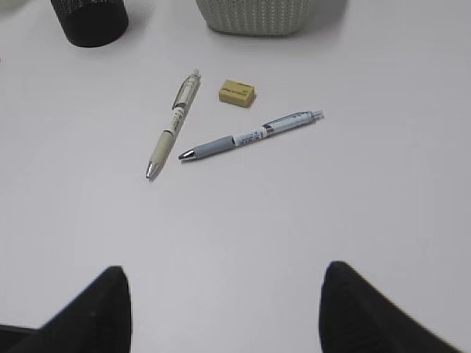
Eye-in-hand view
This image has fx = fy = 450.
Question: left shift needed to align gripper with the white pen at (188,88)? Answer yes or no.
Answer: yes

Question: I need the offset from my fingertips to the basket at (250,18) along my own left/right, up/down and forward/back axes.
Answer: right: 34 mm; up: 53 mm; forward: 424 mm

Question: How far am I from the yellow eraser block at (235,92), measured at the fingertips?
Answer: 357 mm

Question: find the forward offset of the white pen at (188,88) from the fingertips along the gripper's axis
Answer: 376 mm

